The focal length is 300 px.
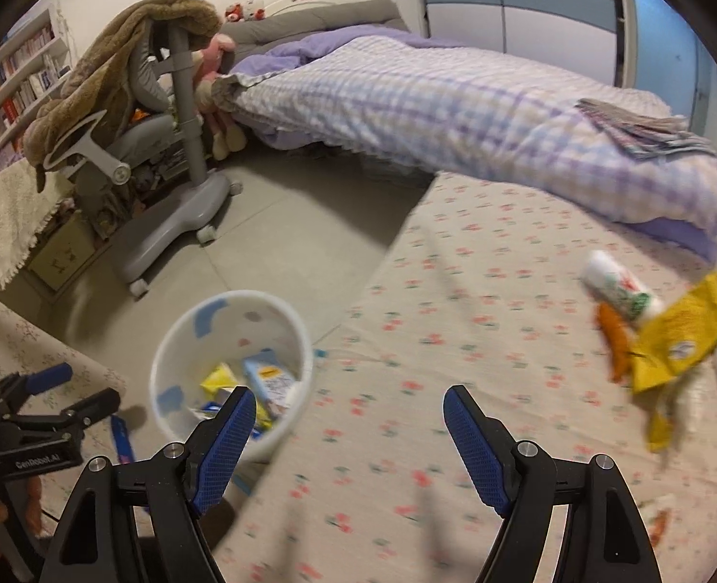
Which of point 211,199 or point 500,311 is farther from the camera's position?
point 211,199

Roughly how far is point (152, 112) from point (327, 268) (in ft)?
2.647

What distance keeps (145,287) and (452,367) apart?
100.3 centimetres

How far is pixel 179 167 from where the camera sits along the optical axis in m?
1.254

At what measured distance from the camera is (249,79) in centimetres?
93.5

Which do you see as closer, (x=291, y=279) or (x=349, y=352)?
(x=349, y=352)

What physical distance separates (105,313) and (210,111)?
1.026 meters

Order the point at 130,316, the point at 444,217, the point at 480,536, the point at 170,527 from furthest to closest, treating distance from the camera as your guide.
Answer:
the point at 130,316 → the point at 444,217 → the point at 480,536 → the point at 170,527

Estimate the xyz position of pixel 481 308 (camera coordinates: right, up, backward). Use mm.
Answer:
(106, -13, -240)

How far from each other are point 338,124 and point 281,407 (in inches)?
26.49

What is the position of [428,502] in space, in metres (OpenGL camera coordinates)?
(0.046, -0.135, -0.152)

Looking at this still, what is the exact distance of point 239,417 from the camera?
90 mm

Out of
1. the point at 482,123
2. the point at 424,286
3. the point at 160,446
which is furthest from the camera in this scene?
the point at 160,446

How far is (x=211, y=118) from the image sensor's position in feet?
3.779

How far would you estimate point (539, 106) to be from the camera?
13.57 inches

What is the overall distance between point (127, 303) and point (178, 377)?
79.9cm

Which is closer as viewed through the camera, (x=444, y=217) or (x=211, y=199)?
(x=444, y=217)

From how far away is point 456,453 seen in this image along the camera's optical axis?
171 mm

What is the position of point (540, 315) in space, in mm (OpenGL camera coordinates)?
(162, -19, -227)

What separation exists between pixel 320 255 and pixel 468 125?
50.4 cm

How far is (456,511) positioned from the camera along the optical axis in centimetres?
14.4

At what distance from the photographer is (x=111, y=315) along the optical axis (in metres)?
0.793

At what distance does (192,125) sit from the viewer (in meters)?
0.844
